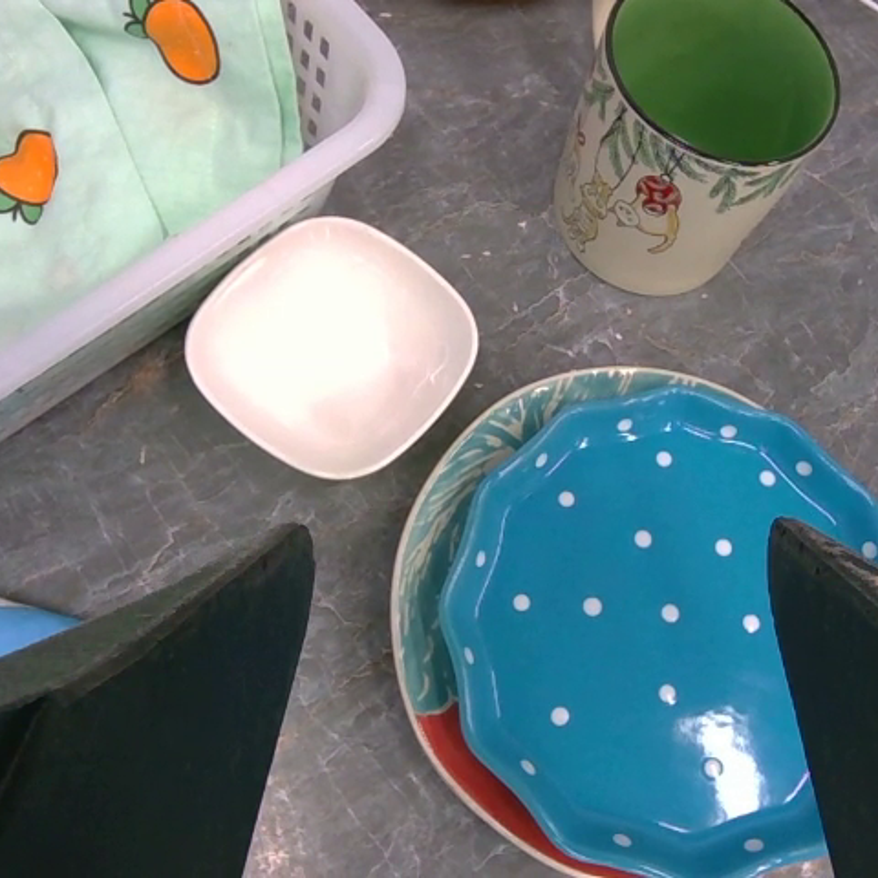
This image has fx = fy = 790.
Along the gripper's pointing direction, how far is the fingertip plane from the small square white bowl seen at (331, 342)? Looks like 6.8 inches.
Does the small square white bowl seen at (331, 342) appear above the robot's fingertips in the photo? Yes.
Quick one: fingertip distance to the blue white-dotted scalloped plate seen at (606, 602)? Distance is 7.4 inches.
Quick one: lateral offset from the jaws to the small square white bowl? For the small square white bowl: 3.5 inches to the left.
